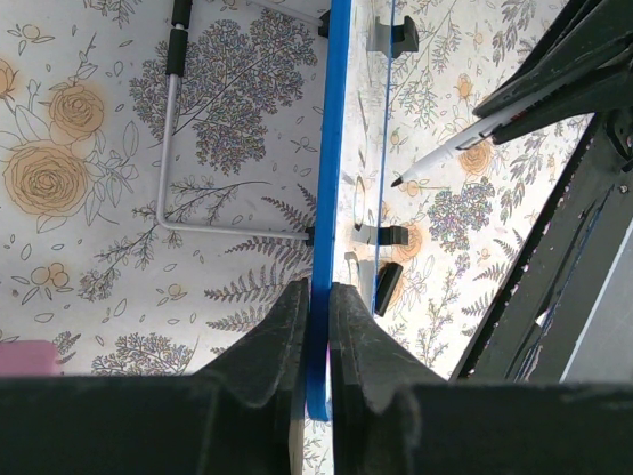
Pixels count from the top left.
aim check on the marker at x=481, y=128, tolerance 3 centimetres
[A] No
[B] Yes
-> A
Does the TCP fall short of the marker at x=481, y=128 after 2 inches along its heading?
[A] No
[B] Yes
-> B
